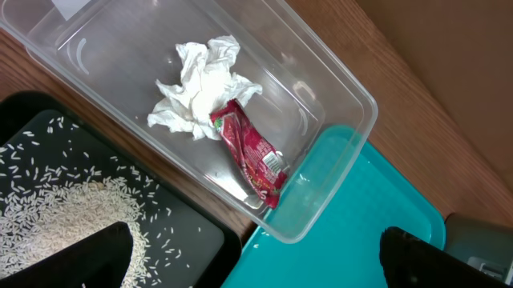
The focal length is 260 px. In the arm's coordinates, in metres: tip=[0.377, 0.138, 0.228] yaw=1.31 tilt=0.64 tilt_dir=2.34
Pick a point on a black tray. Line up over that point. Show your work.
Black tray: pixel (184, 232)
Going straight down, the gripper lands at: (185, 187)
Offset right in the image ≈ 0.000 m
Offset up in the image ≈ -0.053 m
Image right, in the arm's axes = (cos(yaw), sin(yaw)) = (cos(1.31), sin(1.31)) = (0.258, 0.966)
Image up, in the arm's axes = (-sin(yaw), cos(yaw)) = (-0.966, 0.258)
Move = offset right × image right + offset up × image up = 0.000 × (0.258, 0.966) + (-0.053) × (-0.966, 0.258) = (0.051, -0.014) m
New position = tip + move = (0.377, 0.138) + (0.051, -0.014) = (0.428, 0.124) m
Length of the move = √(0.051² + (-0.014)²) = 0.053 m
Lined up to begin with (within 0.02 m)? 0.053 ≥ 0.02, so no
